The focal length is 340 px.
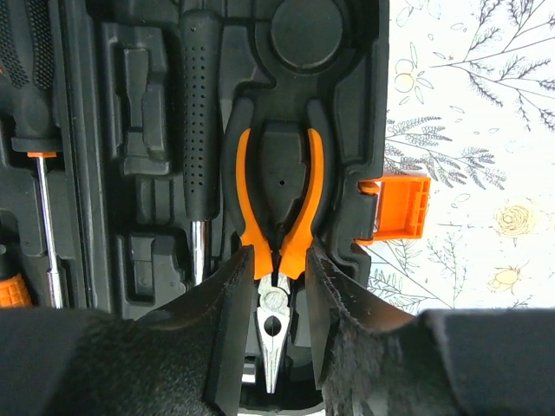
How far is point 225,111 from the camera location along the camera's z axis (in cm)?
17.5

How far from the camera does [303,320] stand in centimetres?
19.1

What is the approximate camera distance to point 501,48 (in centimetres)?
17.8

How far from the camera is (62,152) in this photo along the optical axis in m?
0.184

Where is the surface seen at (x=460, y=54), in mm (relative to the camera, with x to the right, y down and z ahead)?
(96, -84, 179)

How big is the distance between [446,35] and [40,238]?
0.251 metres

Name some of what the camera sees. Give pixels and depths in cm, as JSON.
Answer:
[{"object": "pliers", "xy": [274, 299], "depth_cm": 18.4}]

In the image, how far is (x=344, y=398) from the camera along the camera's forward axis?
68 mm

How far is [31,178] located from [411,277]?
22.8 cm

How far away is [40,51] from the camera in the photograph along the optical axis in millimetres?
163

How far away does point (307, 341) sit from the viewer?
0.643ft

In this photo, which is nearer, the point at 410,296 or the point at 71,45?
the point at 71,45

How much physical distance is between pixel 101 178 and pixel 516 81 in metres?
0.227

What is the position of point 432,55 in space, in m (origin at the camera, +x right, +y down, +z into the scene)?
(0.081, -0.084, 0.180)

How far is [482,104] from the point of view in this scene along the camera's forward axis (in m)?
0.185

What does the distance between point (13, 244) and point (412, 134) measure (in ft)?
0.794

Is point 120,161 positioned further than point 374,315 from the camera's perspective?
Yes

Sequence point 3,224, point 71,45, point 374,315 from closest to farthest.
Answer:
point 374,315 → point 71,45 → point 3,224
